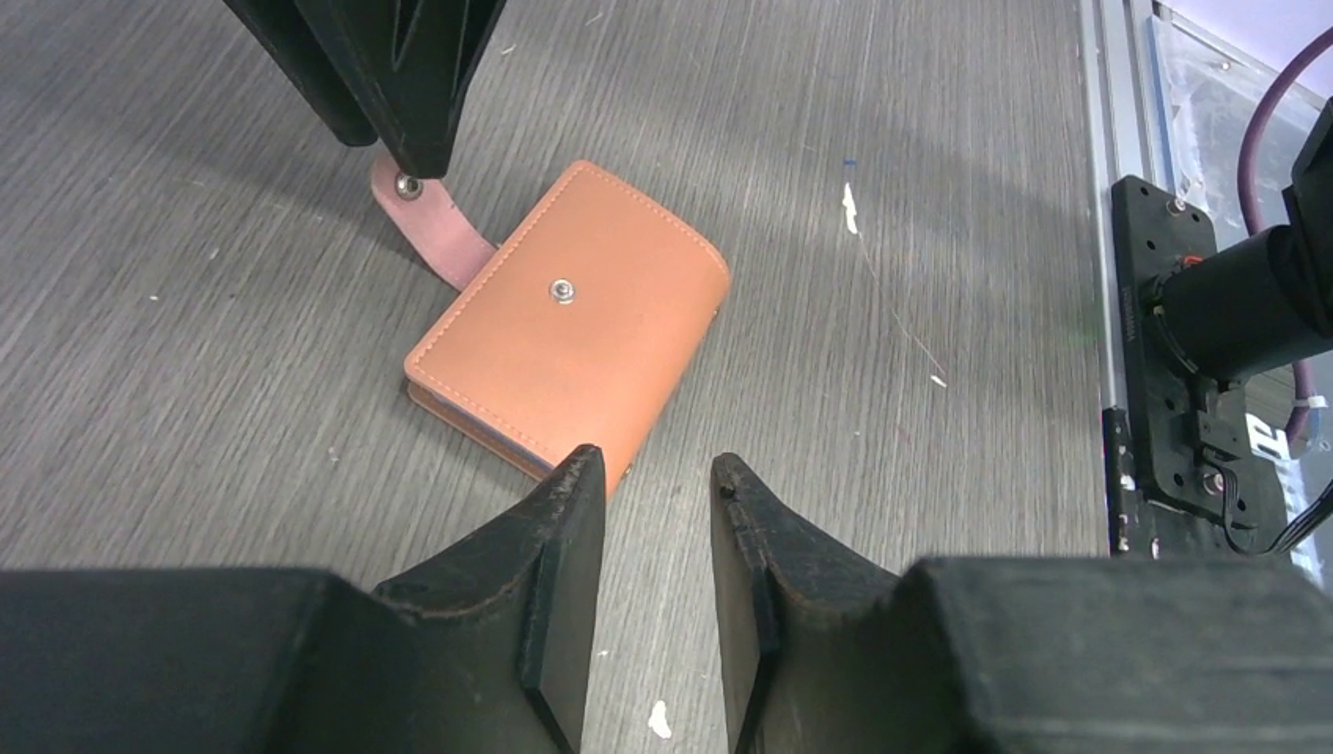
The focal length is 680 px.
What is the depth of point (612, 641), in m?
0.21
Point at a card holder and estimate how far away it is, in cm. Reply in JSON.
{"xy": [547, 362], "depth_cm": 21.7}
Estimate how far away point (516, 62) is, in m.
0.28
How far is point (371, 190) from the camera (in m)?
0.22
